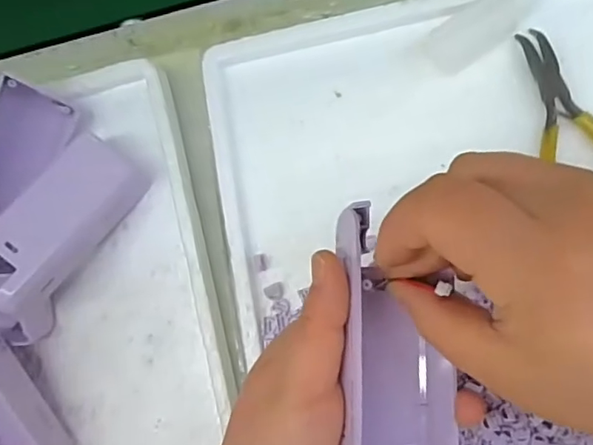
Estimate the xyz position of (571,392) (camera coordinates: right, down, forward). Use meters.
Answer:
(0.080, 0.050, 0.142)

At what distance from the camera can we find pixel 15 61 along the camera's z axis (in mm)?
390

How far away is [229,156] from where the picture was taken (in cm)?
32.6

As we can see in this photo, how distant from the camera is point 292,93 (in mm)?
327

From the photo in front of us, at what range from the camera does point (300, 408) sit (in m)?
0.189

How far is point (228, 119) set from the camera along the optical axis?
0.330 metres

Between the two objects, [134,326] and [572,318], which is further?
[134,326]

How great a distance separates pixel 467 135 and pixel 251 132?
0.419 ft

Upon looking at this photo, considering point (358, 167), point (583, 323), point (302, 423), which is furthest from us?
point (358, 167)

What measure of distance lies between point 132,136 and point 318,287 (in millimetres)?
196

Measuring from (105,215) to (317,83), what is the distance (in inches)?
5.90

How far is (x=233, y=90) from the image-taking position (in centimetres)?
33.2

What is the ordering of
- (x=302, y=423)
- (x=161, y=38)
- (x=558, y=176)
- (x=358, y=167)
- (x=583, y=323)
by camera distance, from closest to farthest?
(x=583, y=323) → (x=558, y=176) → (x=302, y=423) → (x=358, y=167) → (x=161, y=38)

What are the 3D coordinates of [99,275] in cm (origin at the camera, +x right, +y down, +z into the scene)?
(-12.2, 3.5, 33.9)

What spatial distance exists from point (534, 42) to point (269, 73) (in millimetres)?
153

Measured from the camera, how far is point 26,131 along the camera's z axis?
32.8 centimetres

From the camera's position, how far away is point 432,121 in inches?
11.92

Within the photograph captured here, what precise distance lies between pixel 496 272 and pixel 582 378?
0.129 ft

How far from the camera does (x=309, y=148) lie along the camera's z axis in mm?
320

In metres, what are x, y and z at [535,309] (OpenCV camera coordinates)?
(0.065, 0.024, 0.135)

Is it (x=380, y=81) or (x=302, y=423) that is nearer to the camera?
(x=302, y=423)
